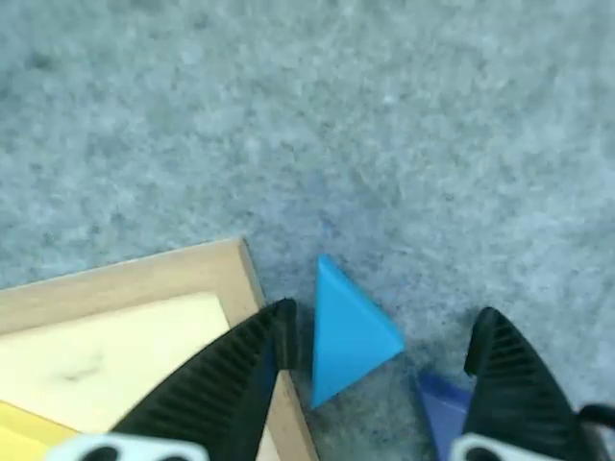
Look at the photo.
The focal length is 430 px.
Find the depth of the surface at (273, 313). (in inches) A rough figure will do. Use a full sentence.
From the viewpoint of this photo, the surface at (273, 313) is 5 in away.
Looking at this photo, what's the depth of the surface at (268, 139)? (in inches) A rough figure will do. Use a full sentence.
Along the camera's viewing axis, the surface at (268, 139) is 4 in out.
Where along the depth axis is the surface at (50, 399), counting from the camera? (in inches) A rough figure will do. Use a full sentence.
The distance between the camera and the surface at (50, 399) comes out to 5 in.
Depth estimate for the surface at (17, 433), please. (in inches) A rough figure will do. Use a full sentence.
The surface at (17, 433) lies at roughly 6 in from the camera.
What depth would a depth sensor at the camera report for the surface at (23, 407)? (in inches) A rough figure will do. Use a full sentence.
Looking through the camera, the surface at (23, 407) is about 5 in away.
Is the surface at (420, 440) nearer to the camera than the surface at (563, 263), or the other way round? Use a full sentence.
From the camera's viewpoint, the closer of the surface at (563, 263) and the surface at (420, 440) is the surface at (563, 263).
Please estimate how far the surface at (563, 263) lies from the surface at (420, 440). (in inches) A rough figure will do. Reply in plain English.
Straight-line distance, the surface at (563, 263) to the surface at (420, 440): 3 in.
